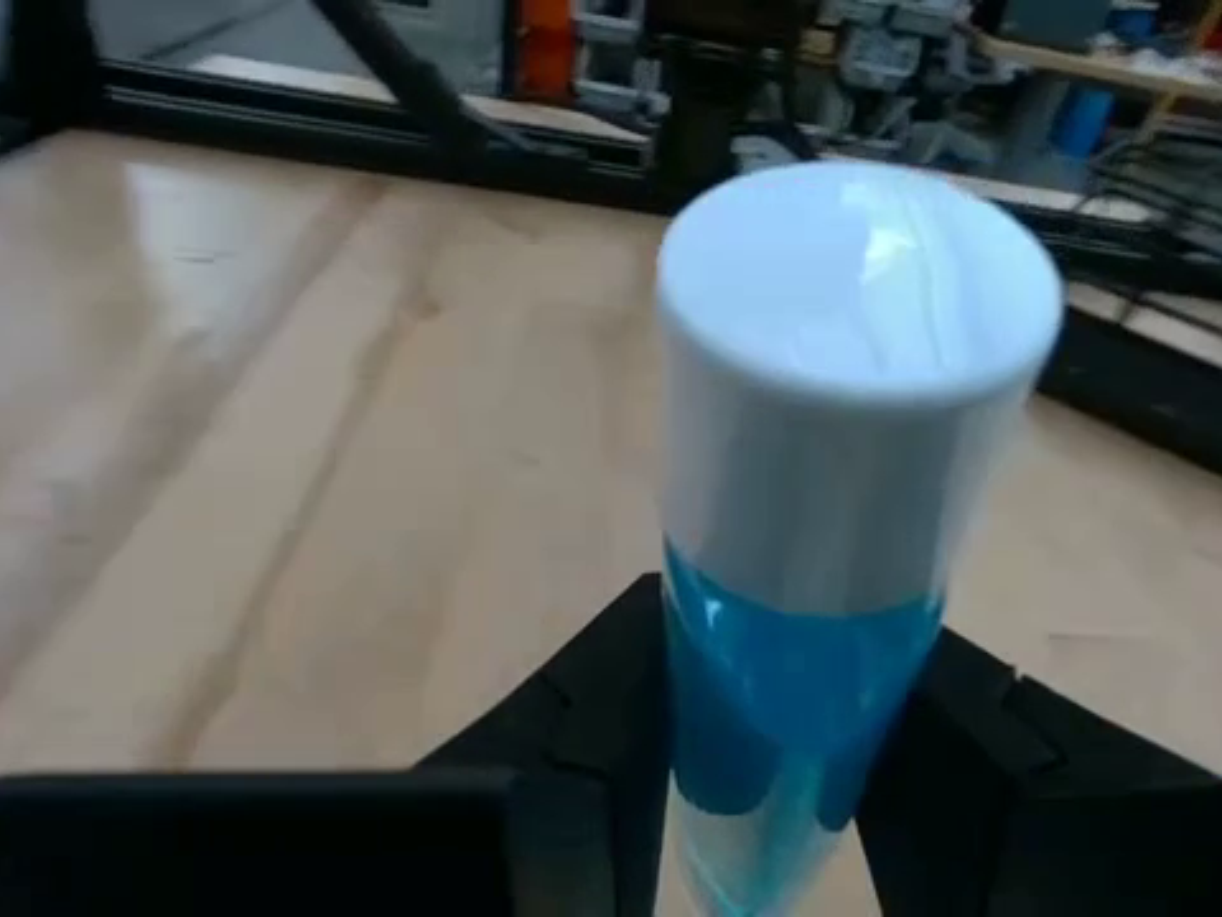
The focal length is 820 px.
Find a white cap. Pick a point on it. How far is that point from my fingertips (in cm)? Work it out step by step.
Where the fingertips would meet: pixel (745, 601), depth: about 10.9 cm
White cap: pixel (861, 294), depth: about 5.1 cm
Forward = object depth - fingertip depth = 5.1 - 10.9 = -5.8 cm
Right of the fingertips: about 0.2 cm
Down from the fingertips: about -2.9 cm
Total distance = sqrt(forward^2 + right^2 + down^2) = sqrt((-5.8)^2 + 0.2^2 + (-2.9)^2) = 6.5 cm
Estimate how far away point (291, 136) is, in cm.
47.2
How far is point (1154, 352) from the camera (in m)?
0.407
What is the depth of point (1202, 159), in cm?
410.4
